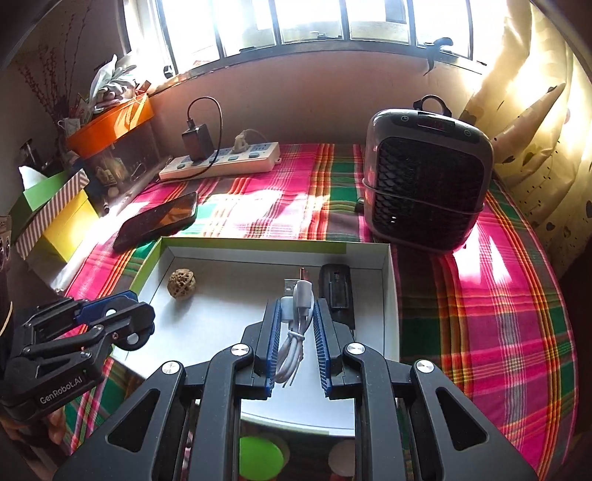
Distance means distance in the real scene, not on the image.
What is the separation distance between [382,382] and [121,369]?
24.1 centimetres

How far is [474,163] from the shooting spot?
0.12m

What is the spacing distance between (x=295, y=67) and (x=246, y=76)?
4.32 inches

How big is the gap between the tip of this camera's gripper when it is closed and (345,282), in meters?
0.06

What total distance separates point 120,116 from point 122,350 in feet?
1.60

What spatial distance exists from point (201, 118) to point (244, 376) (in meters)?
0.58

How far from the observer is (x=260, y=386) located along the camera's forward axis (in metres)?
0.06

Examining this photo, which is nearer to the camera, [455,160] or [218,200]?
[455,160]

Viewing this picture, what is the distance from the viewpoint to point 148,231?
0.28m

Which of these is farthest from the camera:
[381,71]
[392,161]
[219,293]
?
[381,71]

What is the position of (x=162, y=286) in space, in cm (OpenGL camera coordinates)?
(-14.7, -4.3, -22.3)

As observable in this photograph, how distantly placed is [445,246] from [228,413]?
0.705 feet

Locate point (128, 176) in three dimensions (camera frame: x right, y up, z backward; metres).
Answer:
(-0.420, 0.182, -0.445)

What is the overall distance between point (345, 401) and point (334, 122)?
1.558 ft

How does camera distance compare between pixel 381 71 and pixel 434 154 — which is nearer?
pixel 434 154

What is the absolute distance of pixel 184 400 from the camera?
2.34 inches

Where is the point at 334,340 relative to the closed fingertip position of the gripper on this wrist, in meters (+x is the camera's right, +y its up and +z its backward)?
(0.015, 0.000, 0.046)

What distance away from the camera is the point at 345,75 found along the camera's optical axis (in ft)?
1.13

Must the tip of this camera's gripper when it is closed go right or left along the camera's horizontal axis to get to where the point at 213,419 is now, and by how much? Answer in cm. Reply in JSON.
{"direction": "left", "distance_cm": 2.3}

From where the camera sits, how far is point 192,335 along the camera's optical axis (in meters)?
0.18

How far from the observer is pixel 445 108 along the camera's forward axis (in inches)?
5.95

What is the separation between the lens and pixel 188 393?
0.06m

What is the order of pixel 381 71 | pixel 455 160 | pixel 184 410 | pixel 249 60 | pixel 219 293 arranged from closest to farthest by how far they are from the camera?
pixel 184 410 < pixel 455 160 < pixel 219 293 < pixel 381 71 < pixel 249 60

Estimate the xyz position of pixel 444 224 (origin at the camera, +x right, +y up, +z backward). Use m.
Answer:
(0.132, 0.021, -0.168)

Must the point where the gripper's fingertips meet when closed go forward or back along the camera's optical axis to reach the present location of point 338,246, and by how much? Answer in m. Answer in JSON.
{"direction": "forward", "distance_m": 0.059}

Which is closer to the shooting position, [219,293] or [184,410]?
[184,410]

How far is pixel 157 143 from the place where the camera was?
0.51 m
